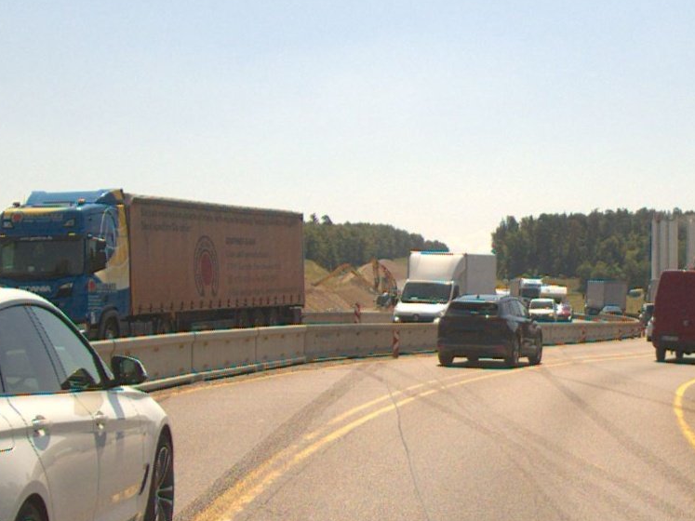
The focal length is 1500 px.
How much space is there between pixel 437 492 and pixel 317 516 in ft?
5.66

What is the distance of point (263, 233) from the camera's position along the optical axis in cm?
4729

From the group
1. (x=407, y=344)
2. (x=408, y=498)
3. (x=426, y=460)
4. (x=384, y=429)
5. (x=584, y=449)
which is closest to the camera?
(x=408, y=498)

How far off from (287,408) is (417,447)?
188 inches

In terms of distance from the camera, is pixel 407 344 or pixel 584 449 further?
pixel 407 344

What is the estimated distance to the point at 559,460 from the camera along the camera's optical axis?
14.4 meters

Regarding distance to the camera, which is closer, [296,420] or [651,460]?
[651,460]

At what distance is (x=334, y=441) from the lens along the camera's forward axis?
52.5ft

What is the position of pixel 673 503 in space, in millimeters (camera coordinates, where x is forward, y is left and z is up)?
(11409, -2504, -1787)

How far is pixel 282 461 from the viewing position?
13904 mm

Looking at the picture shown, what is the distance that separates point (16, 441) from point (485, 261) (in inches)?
1959

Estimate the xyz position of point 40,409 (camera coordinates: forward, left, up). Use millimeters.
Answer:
(6199, 1245, -579)

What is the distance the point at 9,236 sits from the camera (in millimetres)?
36501

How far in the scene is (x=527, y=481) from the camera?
12686 millimetres

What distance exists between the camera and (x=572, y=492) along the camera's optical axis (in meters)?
12.0

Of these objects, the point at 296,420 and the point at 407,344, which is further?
the point at 407,344

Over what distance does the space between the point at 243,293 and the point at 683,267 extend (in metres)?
13.1

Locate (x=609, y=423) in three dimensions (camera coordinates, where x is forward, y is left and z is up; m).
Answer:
(19.02, -3.36, -1.99)

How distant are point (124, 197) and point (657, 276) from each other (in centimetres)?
1577

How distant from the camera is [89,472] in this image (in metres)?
6.86

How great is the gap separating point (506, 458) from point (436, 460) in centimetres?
72

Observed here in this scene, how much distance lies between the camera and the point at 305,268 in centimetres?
5088

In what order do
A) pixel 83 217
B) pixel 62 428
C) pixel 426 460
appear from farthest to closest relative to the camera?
pixel 83 217
pixel 426 460
pixel 62 428
